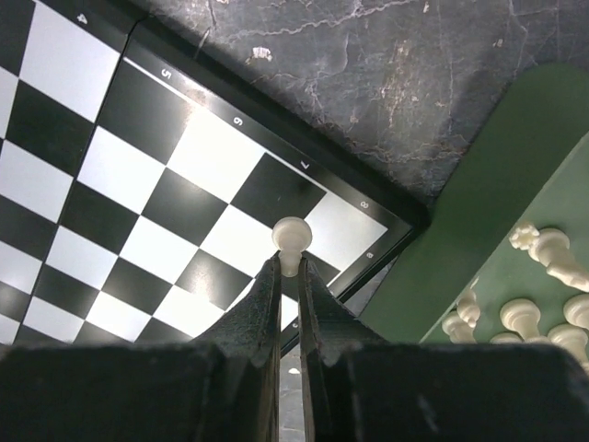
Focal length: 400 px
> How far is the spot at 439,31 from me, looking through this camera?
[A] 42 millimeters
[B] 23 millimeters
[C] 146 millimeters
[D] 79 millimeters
[C] 146 millimeters
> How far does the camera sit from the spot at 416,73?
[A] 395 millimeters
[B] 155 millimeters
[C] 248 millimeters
[B] 155 millimeters
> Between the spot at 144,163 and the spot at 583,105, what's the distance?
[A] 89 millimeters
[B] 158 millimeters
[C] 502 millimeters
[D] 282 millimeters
[B] 158 millimeters
